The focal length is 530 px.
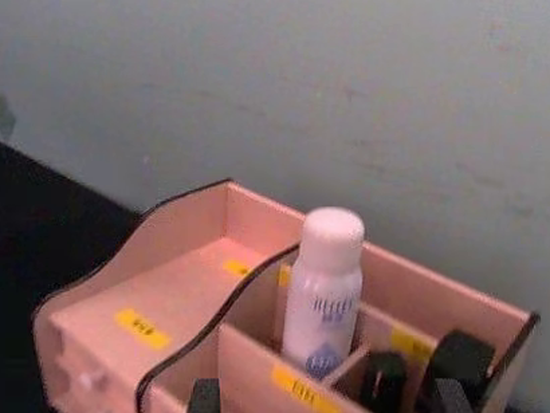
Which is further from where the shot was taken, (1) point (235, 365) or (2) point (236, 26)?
(2) point (236, 26)

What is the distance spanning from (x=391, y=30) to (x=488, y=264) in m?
0.204

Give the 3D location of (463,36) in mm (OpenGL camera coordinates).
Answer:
(137, 123, -380)

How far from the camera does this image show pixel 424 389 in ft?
0.890

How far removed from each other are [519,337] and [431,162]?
0.171 m

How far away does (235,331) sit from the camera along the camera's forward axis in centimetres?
33.8

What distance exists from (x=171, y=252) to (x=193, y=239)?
0.081ft

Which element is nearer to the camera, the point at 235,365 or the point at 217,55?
the point at 235,365

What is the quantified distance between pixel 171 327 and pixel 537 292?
0.924 feet

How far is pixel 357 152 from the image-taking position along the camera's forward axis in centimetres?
46.9

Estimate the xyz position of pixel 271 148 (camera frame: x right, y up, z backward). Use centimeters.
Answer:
(-0.3, 5.8, -53.0)

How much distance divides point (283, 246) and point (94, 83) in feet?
1.248

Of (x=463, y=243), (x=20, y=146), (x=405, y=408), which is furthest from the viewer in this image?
(x=20, y=146)

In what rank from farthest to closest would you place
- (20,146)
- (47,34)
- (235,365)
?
(20,146) > (47,34) > (235,365)

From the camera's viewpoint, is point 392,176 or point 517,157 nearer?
point 517,157

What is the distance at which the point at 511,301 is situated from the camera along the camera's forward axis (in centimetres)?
41.9

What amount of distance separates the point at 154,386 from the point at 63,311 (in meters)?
0.109

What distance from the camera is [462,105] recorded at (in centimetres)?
39.6

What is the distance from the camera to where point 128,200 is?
718mm

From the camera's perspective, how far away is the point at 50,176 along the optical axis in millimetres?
776

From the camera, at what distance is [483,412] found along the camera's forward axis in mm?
262

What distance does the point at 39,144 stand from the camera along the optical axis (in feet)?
2.673

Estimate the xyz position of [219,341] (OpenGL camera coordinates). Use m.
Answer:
(-0.036, -0.089, -0.346)
